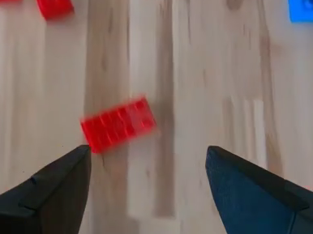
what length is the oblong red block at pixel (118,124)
~6.5cm
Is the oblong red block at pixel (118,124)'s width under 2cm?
nope
